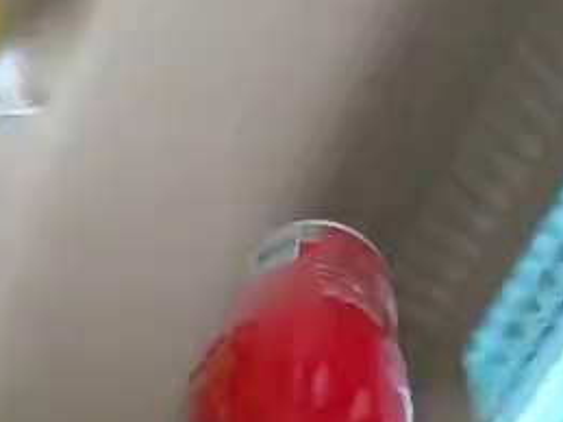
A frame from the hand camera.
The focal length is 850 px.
Q1. What is the direct line distance between the cola at pixel (296, 407) and the spot at (422, 35)?
A1. 41.5 centimeters

Q2. Give me the difference in range between the spot at (53, 125) and the cola at pixel (296, 407), the first being farther.
A2. 39.4 centimeters

Q3. Camera-wise, the spot at (235, 351) or the spot at (422, 35), which is closer?
A3. the spot at (235, 351)

Q4. Distance between the spot at (470, 368) and the spot at (235, 351) please
A4. 44.8 centimeters

Q5. How far into the scene is the spot at (431, 68), counting from the camera?
A5. 54.0 centimeters

Q6. how far the spot at (431, 68) from the spot at (18, 146)
A6. 26.7 centimeters

Q7. Checking: how far is the spot at (18, 146) from my camera right now?
A7. 55.1 centimeters

Q8. Depth estimate for the spot at (5, 392), please.
A8. 60.6 centimeters

